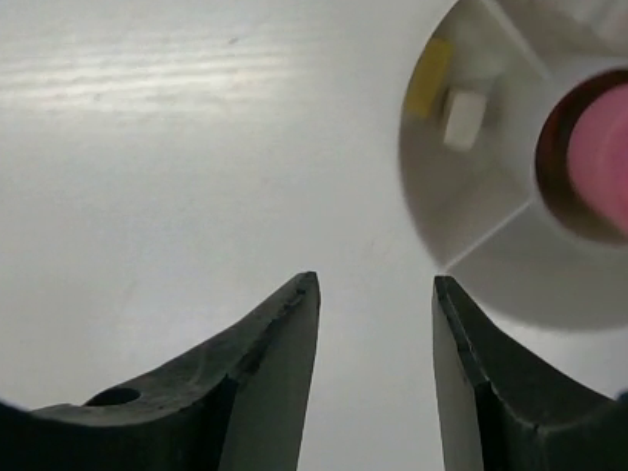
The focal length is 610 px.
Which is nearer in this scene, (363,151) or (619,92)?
(619,92)

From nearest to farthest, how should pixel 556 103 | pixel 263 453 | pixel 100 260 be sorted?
pixel 263 453
pixel 556 103
pixel 100 260

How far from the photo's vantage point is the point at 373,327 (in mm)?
337

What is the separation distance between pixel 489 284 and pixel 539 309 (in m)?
0.023

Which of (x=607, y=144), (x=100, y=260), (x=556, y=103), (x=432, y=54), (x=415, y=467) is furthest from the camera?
(x=415, y=467)

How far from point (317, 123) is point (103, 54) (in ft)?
0.357

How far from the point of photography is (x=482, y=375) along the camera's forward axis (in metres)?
0.084

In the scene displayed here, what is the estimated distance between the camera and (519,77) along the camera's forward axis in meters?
0.198

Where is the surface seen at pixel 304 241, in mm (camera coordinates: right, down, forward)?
(-4, 3, 325)

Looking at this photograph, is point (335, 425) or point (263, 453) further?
point (335, 425)

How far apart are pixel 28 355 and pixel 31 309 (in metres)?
0.029

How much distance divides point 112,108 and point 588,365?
293 mm

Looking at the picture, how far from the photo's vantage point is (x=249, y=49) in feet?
0.975

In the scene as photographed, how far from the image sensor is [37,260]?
34.5cm

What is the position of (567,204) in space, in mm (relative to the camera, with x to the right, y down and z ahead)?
(83, -10, 189)

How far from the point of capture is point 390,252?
0.322 metres

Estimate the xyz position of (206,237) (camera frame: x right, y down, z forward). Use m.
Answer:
(-0.056, 0.001, 0.331)

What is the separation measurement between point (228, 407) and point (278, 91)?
9.50 inches

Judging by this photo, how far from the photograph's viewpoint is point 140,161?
321mm

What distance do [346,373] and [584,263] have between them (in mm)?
156

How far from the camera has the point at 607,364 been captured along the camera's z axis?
12.94 inches

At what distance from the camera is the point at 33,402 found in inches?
14.75

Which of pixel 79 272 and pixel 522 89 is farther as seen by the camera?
pixel 79 272
